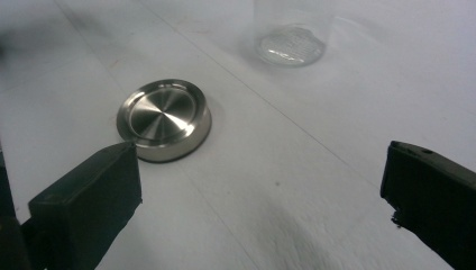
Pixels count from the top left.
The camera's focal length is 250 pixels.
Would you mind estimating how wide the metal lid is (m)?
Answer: 0.066 m
